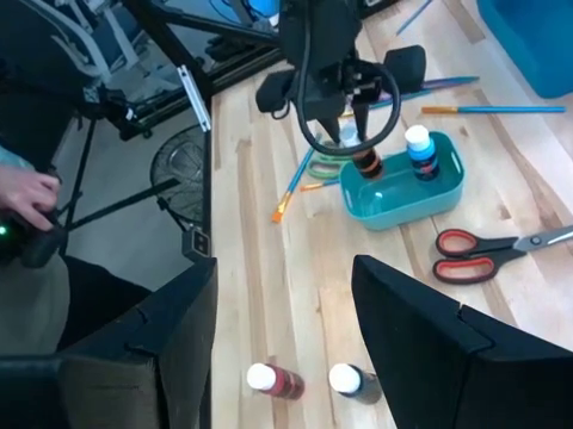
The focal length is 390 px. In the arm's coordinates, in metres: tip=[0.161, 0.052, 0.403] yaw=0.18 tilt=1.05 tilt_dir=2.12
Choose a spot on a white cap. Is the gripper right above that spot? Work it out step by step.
White cap: at (344, 375)
Spot straight below the gripper: (473, 411)
Error right in the picture ≈ -0.100 m
Error up in the picture ≈ 0.030 m
Picture right, in the arm's axes = (cos(yaw), sin(yaw)) = (cos(0.18), sin(0.18)) = (0.984, 0.179)
Picture up, in the arm's axes = (-sin(yaw), cos(yaw)) = (-0.179, 0.984)
Move = error right · picture right + error up · picture up = -0.100 · (0.984, 0.179) + 0.030 · (-0.179, 0.984) = (-0.104, 0.012) m
New position = tip + move = (0.161, 0.052) + (-0.104, 0.012) = (0.057, 0.064) m
Length of the move = √((-0.104)² + 0.012²) = 0.105 m
Lined up (within 0.02 m)? 0.105 ≥ 0.02, so no
